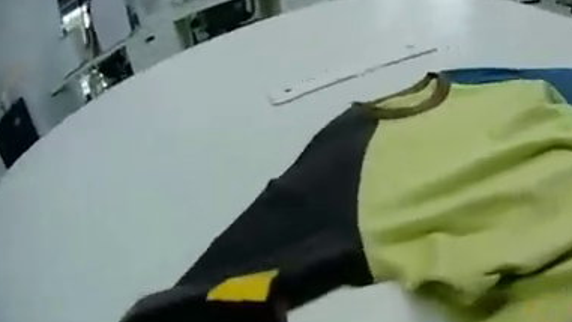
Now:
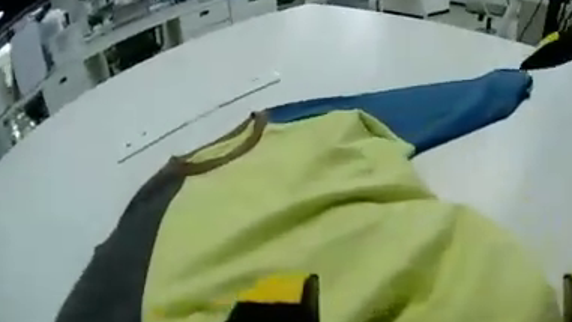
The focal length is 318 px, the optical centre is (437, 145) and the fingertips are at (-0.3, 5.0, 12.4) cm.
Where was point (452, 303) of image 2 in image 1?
out of view
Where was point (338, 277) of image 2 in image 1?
[563, 204]
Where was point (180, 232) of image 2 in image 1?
[387, 167]
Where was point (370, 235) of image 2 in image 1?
out of view
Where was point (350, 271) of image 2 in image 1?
out of view
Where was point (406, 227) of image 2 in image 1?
out of view
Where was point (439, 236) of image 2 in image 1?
out of view
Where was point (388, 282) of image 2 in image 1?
out of view
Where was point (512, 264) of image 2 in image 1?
out of view
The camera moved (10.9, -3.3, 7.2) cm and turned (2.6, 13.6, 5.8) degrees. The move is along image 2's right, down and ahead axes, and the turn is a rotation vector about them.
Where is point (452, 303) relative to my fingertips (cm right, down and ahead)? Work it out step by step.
Same point in image 1: out of view, so can't triangulate
Estimated depth ≈ 16.6 cm
Right of the camera ≈ 0.9 cm
Down from the camera ≈ 9.0 cm
From the fingertips = (right, down, depth) − fingertips = (0.9, 9.0, 16.6) − (-0.3, 5.0, 12.4) = (1.2, 4.0, 4.2) cm
Between the fingers? no
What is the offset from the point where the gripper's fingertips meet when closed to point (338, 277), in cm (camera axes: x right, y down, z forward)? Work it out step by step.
Same point in image 1: (563, 204)
Lens distortion: too large to triangulate
Estimated depth ≈ 18.5 cm
Right of the camera ≈ -6.4 cm
Down from the camera ≈ 8.5 cm
From the fingertips = (right, down, depth) − fingertips = (-6.4, 8.5, 18.5) − (-0.3, 5.0, 12.4) = (-6.1, 3.5, 6.1) cm
Between the fingers? no
